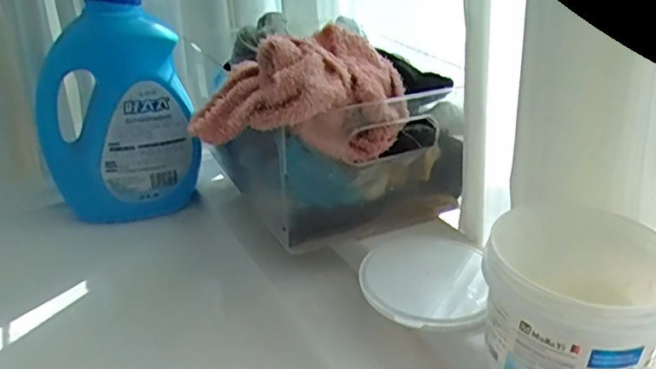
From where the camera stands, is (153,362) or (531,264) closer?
(531,264)

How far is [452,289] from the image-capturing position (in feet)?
1.597

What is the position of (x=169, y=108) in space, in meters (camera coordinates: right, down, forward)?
(-0.180, -0.086, 0.662)

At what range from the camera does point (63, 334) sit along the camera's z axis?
1.786ft

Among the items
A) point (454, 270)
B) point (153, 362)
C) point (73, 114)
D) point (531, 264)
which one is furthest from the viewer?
point (73, 114)

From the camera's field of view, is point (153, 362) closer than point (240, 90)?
No

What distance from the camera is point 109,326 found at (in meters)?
0.578

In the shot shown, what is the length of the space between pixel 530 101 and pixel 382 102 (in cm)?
13.2

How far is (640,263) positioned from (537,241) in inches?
2.83

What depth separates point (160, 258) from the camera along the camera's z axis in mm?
639

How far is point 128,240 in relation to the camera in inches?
25.62

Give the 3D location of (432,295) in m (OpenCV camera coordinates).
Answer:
(0.086, 0.091, 0.479)

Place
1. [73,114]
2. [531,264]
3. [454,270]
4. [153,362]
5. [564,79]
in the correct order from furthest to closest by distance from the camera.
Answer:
[73,114], [153,362], [454,270], [531,264], [564,79]

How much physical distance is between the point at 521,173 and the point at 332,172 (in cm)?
15.9

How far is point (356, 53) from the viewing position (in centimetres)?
53.2

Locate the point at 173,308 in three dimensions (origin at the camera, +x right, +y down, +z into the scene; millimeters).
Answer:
(-168, 136, 636)

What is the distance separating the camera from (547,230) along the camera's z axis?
45.3 cm

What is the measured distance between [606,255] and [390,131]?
0.666ft

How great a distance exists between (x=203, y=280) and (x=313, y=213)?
0.202m

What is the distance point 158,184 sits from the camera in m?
0.681

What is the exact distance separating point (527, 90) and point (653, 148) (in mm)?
91

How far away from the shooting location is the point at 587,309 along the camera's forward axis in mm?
342

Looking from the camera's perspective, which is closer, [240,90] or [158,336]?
[240,90]
